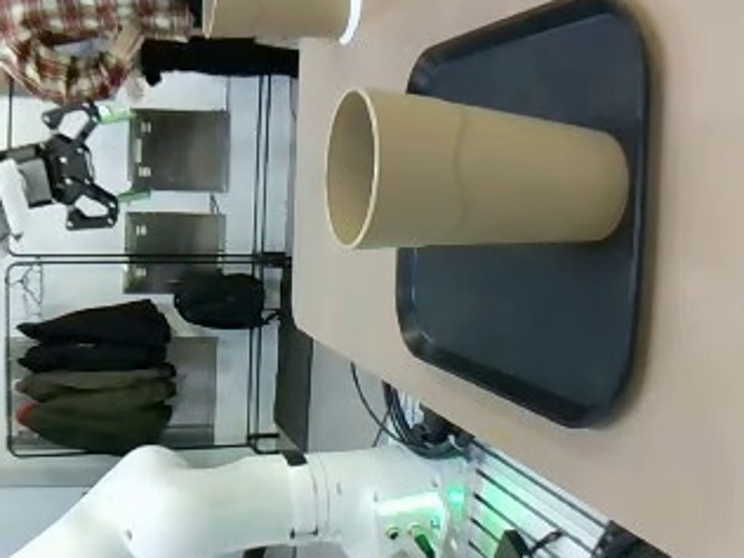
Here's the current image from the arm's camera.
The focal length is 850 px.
Width-wise, the tray cup @ [479, 170] comes in at 3.0 in.
Lengthwise, the tray cup @ [479, 170] comes in at around 6.8 in.
Looking through the camera, the tray cup @ [479, 170] is about 16.5 in away.
